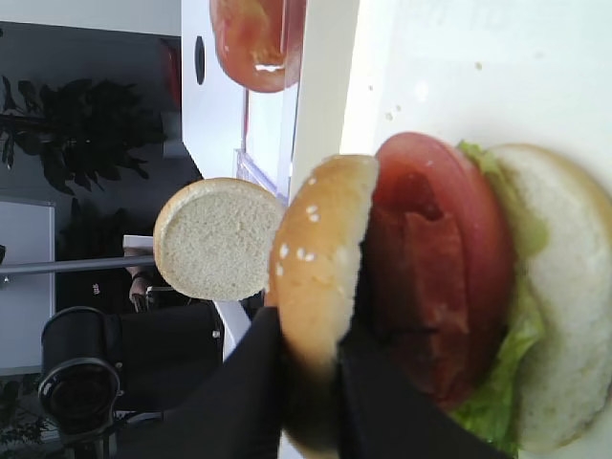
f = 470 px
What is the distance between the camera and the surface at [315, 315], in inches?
Its depth is about 3.9 inches.
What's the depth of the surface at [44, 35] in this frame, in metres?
It's 2.586 metres away.
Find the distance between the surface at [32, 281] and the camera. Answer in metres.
Close to 1.043 metres.
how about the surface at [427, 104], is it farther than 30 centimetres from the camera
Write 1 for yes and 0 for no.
0
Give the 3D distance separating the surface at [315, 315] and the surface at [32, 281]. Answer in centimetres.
113.1 centimetres or so.
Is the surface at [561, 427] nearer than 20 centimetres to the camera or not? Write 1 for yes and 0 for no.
1
